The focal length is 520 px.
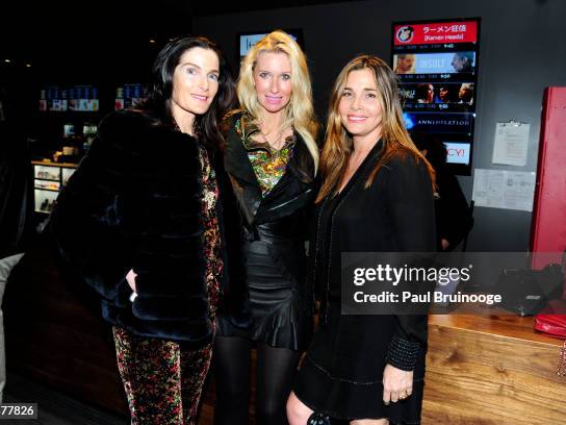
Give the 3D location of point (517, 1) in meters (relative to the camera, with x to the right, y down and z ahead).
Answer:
(2.27, -2.04, 5.02)

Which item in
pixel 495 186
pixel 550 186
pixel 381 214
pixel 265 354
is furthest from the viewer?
pixel 495 186

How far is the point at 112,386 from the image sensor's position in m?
3.13

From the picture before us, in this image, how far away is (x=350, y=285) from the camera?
69.7 inches

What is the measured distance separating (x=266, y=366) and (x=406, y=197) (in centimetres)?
89

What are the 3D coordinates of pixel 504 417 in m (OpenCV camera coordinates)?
(0.90, 0.84, 2.12)

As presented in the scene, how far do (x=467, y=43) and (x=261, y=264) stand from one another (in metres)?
4.20

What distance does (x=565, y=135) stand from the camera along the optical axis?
3475 mm

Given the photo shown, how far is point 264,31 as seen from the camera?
6344 mm

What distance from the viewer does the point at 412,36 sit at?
549 centimetres

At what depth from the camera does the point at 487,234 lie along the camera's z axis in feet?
17.8

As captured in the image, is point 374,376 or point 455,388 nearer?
point 374,376

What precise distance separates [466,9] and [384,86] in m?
4.05

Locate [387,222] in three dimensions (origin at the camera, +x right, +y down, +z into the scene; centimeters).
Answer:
(34, 3, 168)

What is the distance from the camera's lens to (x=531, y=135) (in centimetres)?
512

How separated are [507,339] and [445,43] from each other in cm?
403

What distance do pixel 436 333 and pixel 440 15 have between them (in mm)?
4149

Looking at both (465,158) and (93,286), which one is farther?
(465,158)

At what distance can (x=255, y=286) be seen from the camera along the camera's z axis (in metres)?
2.02

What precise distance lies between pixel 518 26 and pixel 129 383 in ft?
16.3

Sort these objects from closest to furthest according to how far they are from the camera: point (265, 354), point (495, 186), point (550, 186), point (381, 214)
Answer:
point (381, 214), point (265, 354), point (550, 186), point (495, 186)

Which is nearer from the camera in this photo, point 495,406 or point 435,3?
point 495,406

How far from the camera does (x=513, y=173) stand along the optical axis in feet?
17.1
